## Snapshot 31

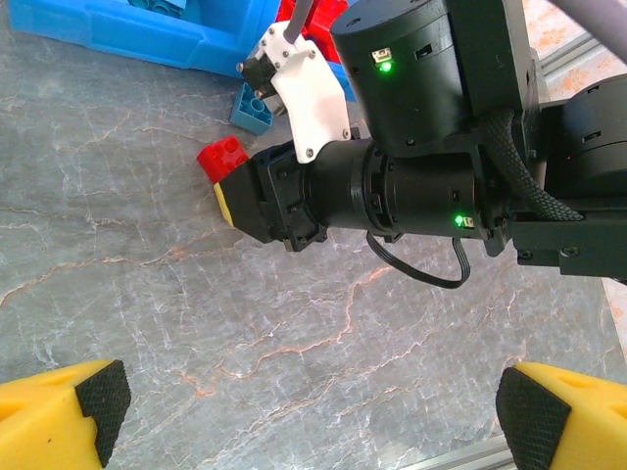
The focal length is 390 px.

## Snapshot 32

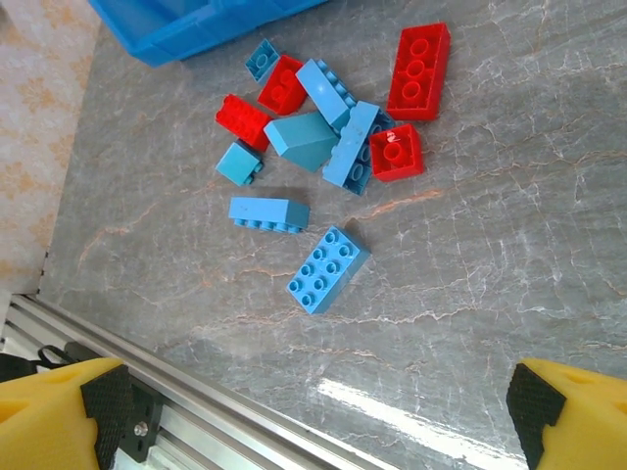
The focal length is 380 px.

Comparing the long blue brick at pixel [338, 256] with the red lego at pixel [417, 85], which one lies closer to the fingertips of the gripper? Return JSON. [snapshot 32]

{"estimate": "long blue brick"}

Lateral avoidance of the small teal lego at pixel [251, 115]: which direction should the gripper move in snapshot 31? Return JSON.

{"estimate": "right"}

